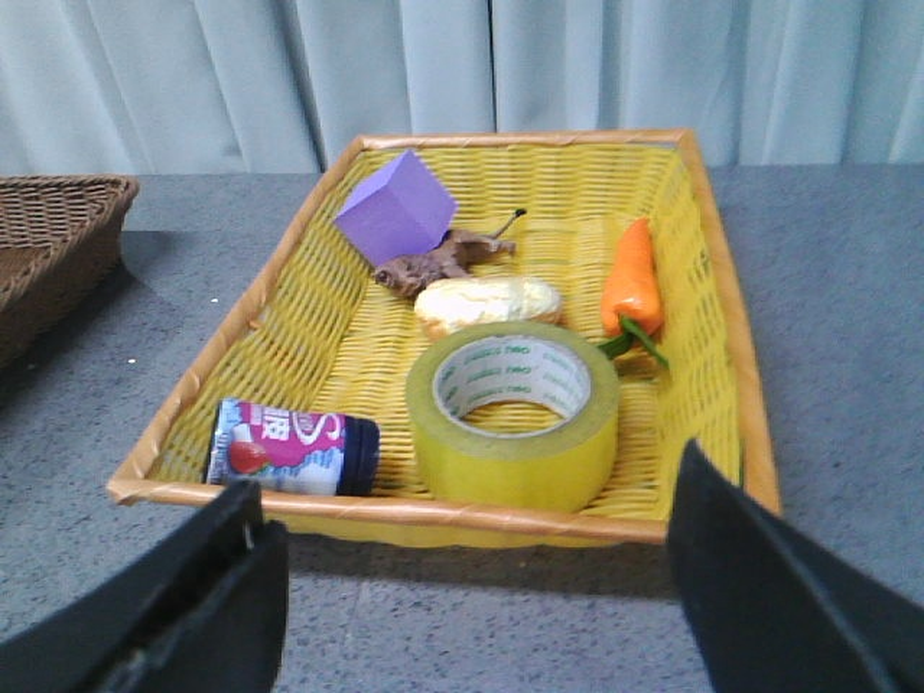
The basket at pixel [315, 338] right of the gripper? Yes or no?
no

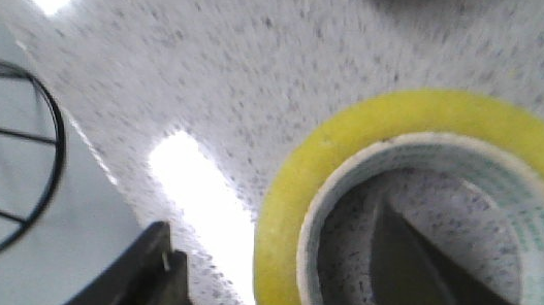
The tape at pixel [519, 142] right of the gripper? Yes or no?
yes

